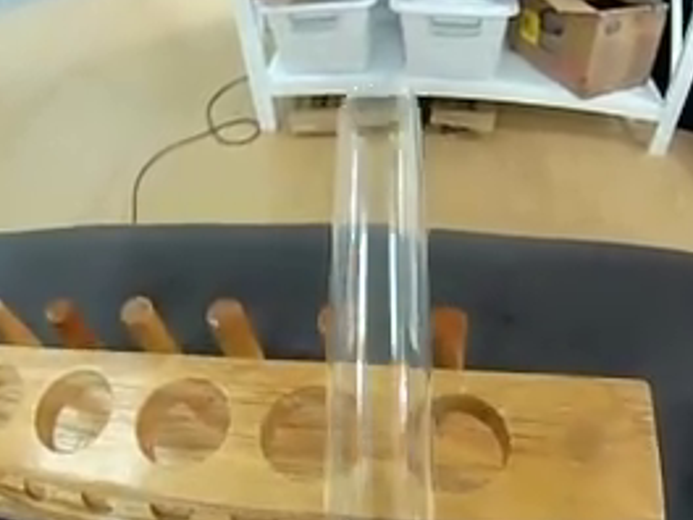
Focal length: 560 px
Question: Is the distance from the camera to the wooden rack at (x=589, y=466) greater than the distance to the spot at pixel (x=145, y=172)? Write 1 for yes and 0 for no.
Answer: 0

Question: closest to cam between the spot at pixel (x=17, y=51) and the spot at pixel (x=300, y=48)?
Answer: The spot at pixel (x=300, y=48)

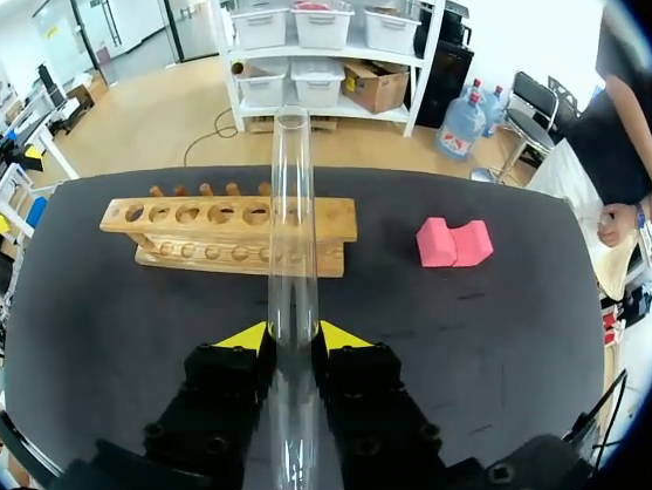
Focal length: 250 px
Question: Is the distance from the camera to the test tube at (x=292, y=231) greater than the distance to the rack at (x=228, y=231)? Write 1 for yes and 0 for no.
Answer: 0

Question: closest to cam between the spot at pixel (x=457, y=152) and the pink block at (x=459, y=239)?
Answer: The pink block at (x=459, y=239)

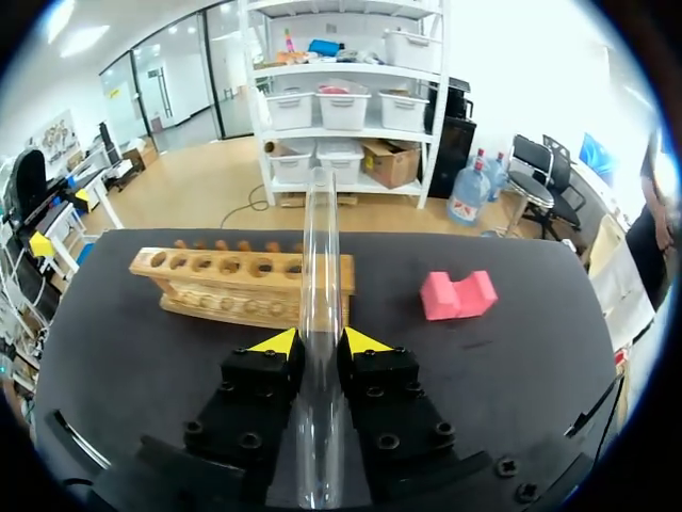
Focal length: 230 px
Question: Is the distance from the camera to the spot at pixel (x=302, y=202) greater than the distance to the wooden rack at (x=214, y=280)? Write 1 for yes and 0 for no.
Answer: 1

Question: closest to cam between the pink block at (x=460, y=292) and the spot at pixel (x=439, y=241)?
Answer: The pink block at (x=460, y=292)

